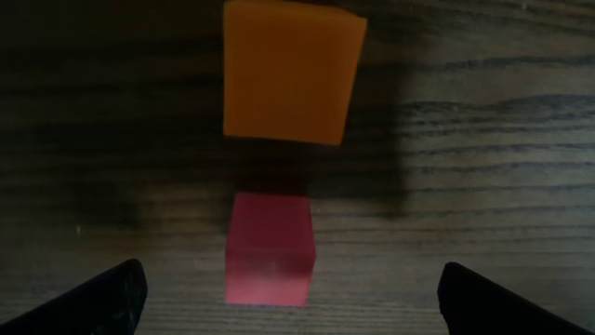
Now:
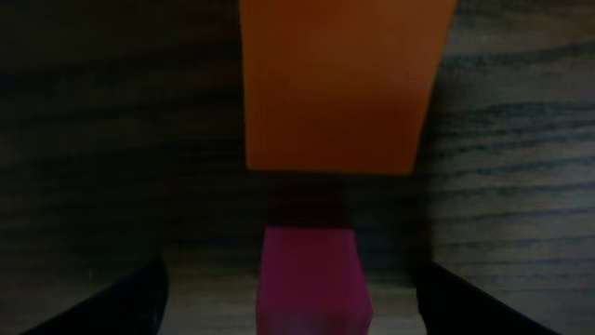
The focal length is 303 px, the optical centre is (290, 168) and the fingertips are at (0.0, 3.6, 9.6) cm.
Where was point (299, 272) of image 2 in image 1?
[261, 224]
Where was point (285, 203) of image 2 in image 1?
[253, 172]
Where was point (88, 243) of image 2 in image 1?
[79, 201]
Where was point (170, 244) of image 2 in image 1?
[153, 205]
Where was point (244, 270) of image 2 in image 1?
[216, 230]
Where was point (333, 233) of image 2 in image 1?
[291, 198]
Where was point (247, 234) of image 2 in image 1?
[220, 199]
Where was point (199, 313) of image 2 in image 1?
[176, 268]
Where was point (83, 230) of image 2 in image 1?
[75, 189]
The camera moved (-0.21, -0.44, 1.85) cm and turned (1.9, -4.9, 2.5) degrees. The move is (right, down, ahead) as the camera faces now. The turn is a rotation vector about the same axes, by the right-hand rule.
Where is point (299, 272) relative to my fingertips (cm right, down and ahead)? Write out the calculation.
In image 1: (261, 224)
Lens distortion: small
Without the rotation = (261, 224) rotated by (-1.9, 4.9, -2.5) degrees = (290, 235)
Parallax in y = 235 - 272 = -37 px
Pixels from centre = 235 - 168 = 67 px
Depth = (focal length * move down - pixels from centre * move ahead) / parallax = (303 * (-0.44) - 67 * 1.85) / (-37) = (-133.32 - 123.95) / (-37) = -257.27 / (-37) = 7.0 cm
Right of the camera = (x - centre x) * depth / focal length = (299 - 290) * 7.0 / 303 = 0.2 cm
Down from the camera = (y - centre y) * depth / focal length = (272 - 168) * 7.0 / 303 = 2.4 cm
Offset = (right, down, depth) - fingertips = (0.2, 2.4, 7.0) - (0.0, 3.6, 9.6) = (0.2, -1.2, -2.6) cm
Would closing now pinch that exact spot? no
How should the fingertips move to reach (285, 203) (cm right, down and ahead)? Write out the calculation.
In image 1: (253, 172)
Lens distortion: small
Without the rotation = (253, 172) rotated by (-1.9, 4.9, -2.5) degrees = (279, 183)
Parallax in y = 183 - 203 = -20 px
Pixels from centre = 183 - 168 = 15 px
Depth = (focal length * move down - pixels from centre * move ahead) / parallax = (303 * (-0.44) - 15 * 1.85) / (-20) = (-133.32 - 27.75) / (-20) = -161.07 / (-20) = 8.1 cm
Right of the camera = (x - centre x) * depth / focal length = (285 - 290) * 8.1 / 303 = -0.1 cm
Down from the camera = (y - centre y) * depth / focal length = (203 - 168) * 8.1 / 303 = 0.9 cm
Offset = (right, down, depth) - fingertips = (-0.1, 0.9, 8.1) - (0.0, 3.6, 9.6) = (-0.1, -2.7, -1.5) cm
Would closing now pinch that exact spot? no
